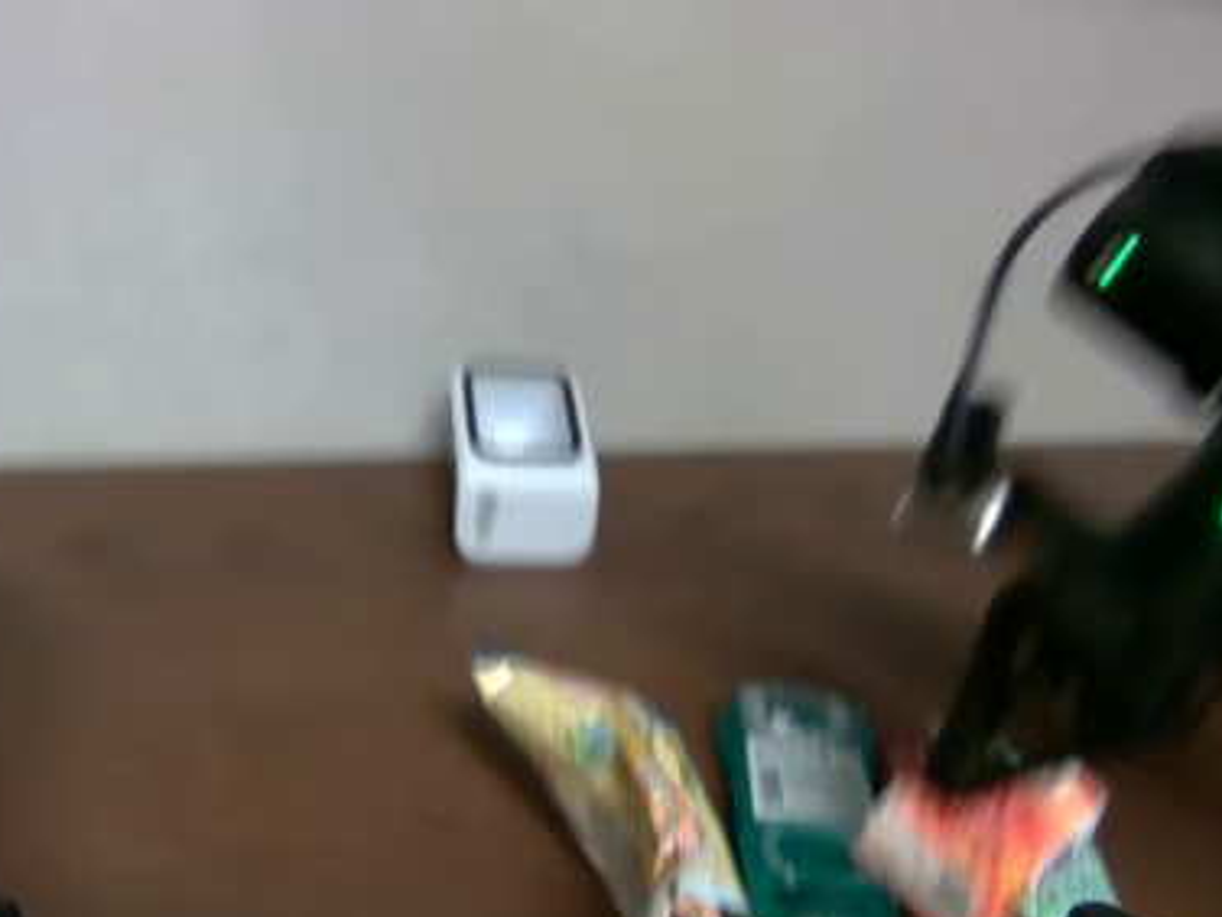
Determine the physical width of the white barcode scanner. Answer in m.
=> ~0.09 m.
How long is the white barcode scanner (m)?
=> ~0.13 m.
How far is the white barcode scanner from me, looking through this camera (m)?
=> ~0.67 m.
